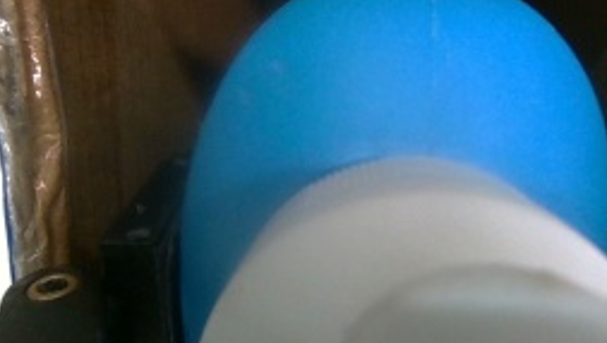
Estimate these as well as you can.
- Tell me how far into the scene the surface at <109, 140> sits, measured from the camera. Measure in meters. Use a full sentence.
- Relative to the camera, the surface at <109, 140> sits at a depth of 0.08 metres.
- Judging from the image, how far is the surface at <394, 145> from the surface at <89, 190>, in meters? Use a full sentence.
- The vector from the surface at <394, 145> to the surface at <89, 190> has a length of 0.04 metres.
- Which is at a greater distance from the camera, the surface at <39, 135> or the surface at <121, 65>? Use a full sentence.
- Comparing how far the surface at <39, 135> and the surface at <121, 65> are from the camera, the farther is the surface at <121, 65>.
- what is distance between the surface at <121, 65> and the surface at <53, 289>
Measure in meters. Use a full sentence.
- The surface at <121, 65> and the surface at <53, 289> are 0.04 metres apart.
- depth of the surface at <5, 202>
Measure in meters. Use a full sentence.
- In camera coordinates, the surface at <5, 202> has a depth of 0.07 metres.
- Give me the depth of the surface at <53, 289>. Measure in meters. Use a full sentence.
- In this image, the depth of the surface at <53, 289> is roughly 0.07 metres.
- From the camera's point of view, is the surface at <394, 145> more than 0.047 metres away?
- Yes
